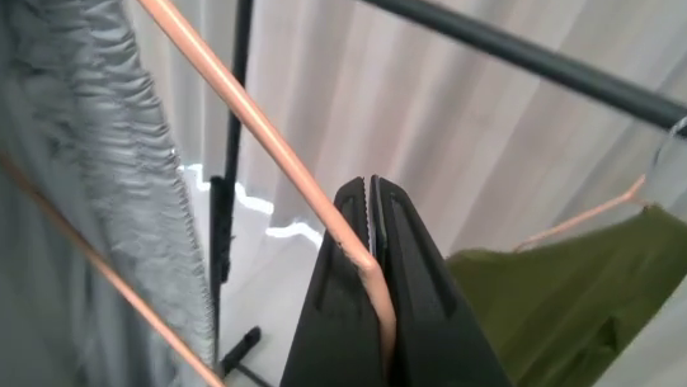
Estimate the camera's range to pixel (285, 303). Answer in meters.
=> 1.388 m
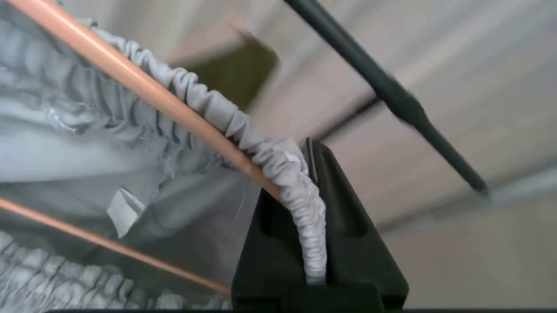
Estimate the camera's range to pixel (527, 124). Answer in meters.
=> 1.085 m
